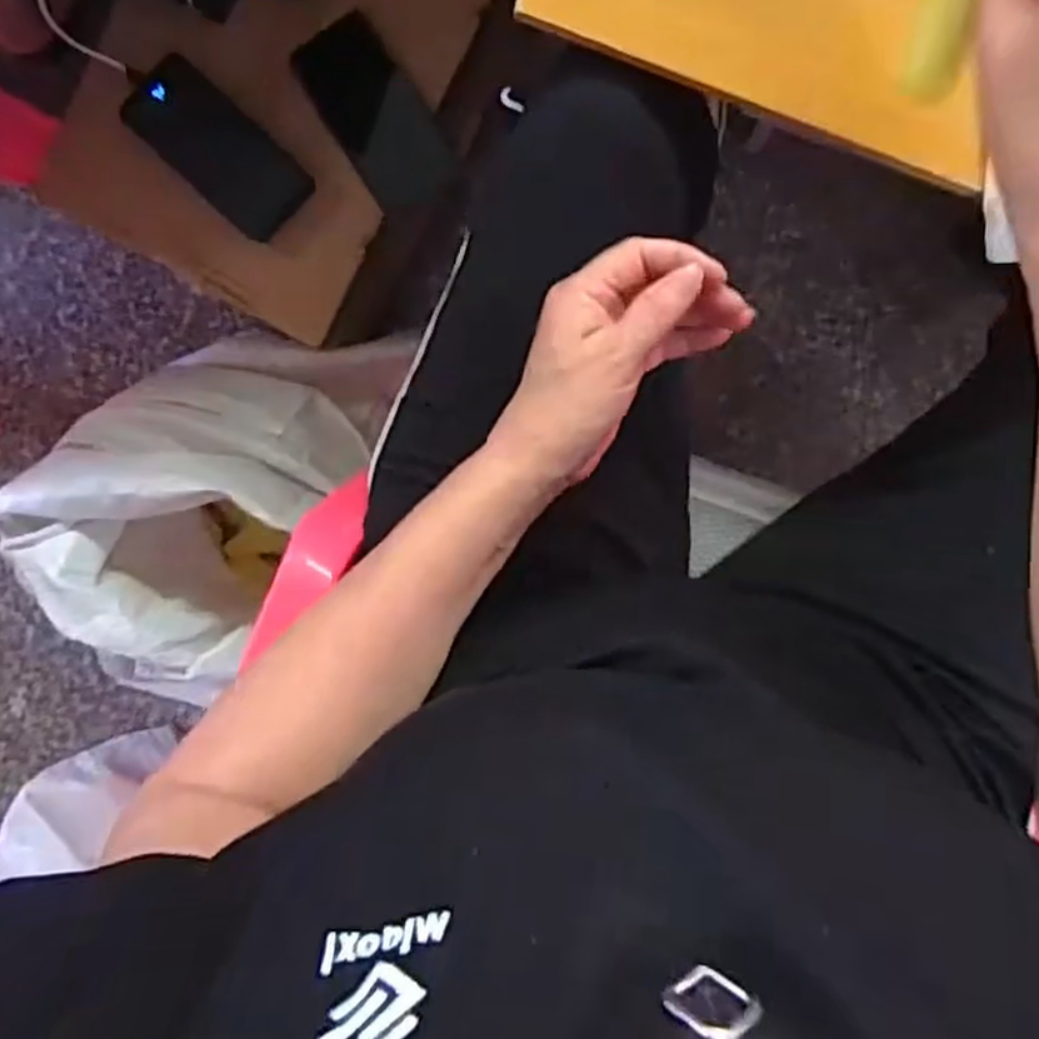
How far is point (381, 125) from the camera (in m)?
0.747
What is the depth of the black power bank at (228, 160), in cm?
73.7
